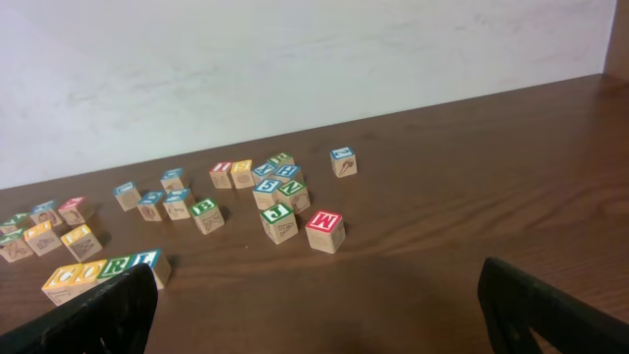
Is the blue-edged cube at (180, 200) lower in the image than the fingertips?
No

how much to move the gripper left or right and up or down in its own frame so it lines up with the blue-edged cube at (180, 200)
Left: 177mm, down: 135mm

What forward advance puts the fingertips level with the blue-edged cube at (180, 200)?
300mm

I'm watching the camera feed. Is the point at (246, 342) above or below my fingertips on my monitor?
Below

